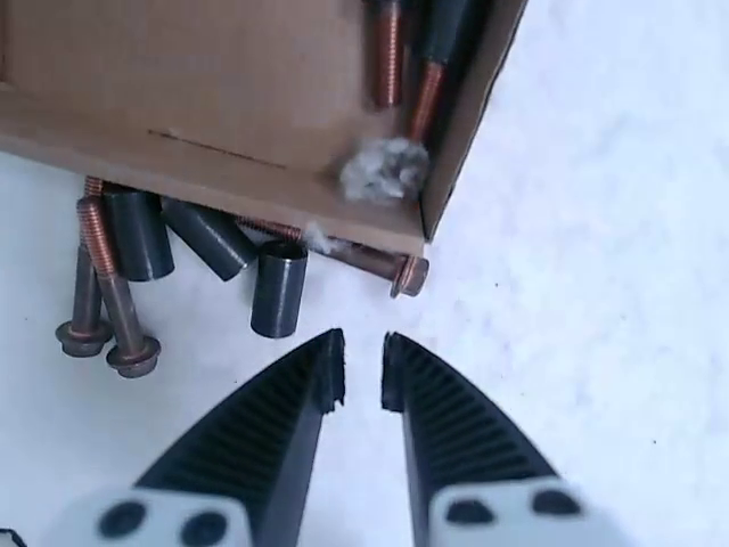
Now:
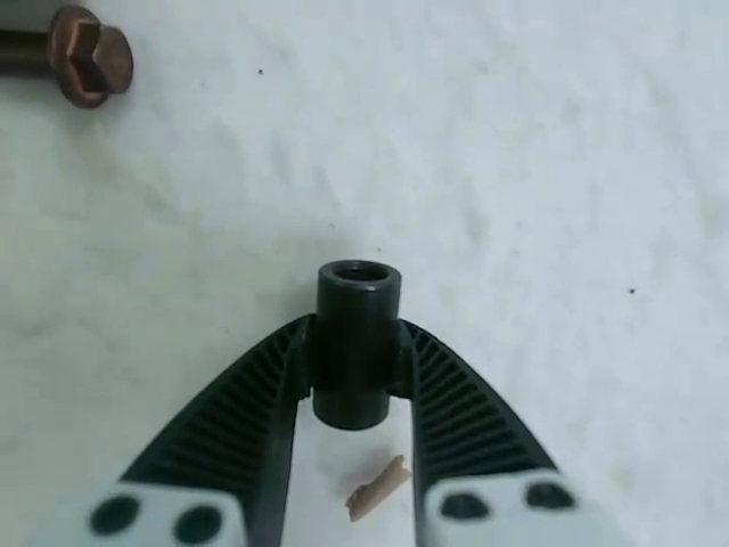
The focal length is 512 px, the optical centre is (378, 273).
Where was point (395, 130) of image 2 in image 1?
[549, 328]
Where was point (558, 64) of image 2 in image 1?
[662, 321]
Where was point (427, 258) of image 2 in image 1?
[537, 396]
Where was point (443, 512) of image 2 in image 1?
on the gripper
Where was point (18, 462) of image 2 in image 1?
hidden
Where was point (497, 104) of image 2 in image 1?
[616, 331]
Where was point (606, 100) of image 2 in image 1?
[680, 347]
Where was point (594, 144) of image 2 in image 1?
[661, 366]
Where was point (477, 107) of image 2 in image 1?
[603, 330]
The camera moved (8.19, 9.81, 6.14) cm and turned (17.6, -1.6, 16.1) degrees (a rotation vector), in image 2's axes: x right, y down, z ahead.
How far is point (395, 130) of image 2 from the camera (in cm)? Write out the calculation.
Match in image 1: (549, 328)
Lens distortion: small
Without the rotation = (549, 328) rotated by (-17.6, 1.6, -16.1) degrees = (610, 439)
Disparity in y = 439 − 130 = 309 px
Pixels from centre = 439 − 273 = 166 px
Depth = (focal length × move down − pixels from centre × move ahead) ÷ disparity = (512 × 9.81 − 166 × 6.14) ÷ 309 = (5022.72 − 1019.24) ÷ 309 = 4003.48 ÷ 309 = 13.0 cm
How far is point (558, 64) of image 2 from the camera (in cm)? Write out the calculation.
Match in image 1: (662, 321)
Lens distortion: small
Without the rotation = (662, 321) rotated by (-17.6, 1.6, -16.1) degrees = (722, 397)
Disparity in y = 397 − 64 = 333 px
Pixels from centre = 397 − 273 = 124 px
Depth = (focal length × move down − pixels from centre × move ahead) ÷ disparity = (512 × 9.81 − 124 × 6.14) ÷ 333 = (5022.72 − 761.36) ÷ 333 = 4261.36 ÷ 333 = 12.8 cm
